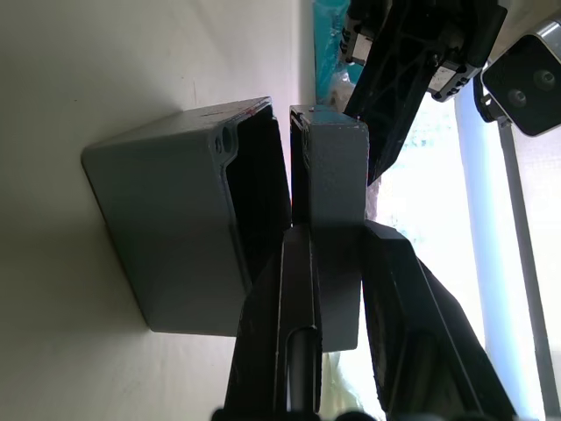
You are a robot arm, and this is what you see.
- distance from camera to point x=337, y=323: 10.3 cm
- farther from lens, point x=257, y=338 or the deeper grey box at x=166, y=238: the deeper grey box at x=166, y=238
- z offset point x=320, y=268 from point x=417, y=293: 3.2 cm
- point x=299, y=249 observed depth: 8.4 cm
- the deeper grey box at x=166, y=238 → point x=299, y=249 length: 4.2 cm
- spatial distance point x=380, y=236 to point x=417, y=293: 2.0 cm
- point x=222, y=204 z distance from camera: 9.4 cm
